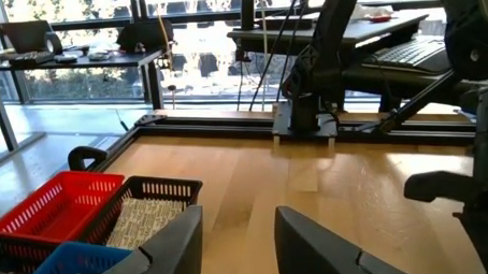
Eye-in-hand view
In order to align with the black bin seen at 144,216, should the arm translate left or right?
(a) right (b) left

(b)

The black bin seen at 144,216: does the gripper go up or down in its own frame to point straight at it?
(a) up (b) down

(b)

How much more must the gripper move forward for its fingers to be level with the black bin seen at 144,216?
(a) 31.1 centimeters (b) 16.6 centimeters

(a)

